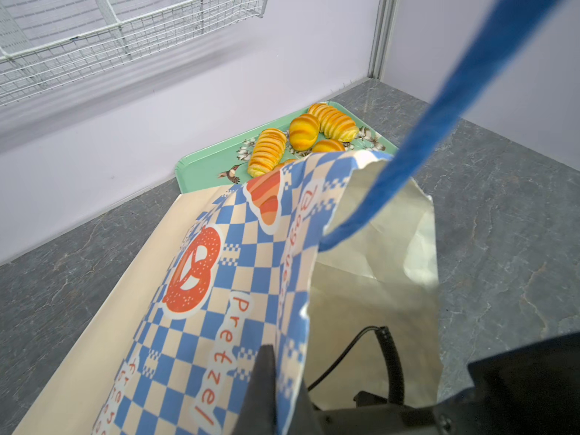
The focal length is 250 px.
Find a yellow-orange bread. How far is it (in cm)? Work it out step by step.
Location: (339, 128)
Opposite edges: (324, 134), (339, 111)
Size in the image = √((339 − 324)² + (134 − 111)²) = 27 px
Real size ≈ 6.1 cm
Depth = focal length × real size / size in the image = 250 × 6.1 / 27 = 56.5 cm
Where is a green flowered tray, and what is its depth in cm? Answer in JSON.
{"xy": [213, 166], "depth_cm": 58.3}
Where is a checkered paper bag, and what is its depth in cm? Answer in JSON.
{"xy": [231, 299], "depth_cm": 13.2}
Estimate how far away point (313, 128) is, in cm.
55.4
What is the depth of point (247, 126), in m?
0.655
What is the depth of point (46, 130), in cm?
44.3
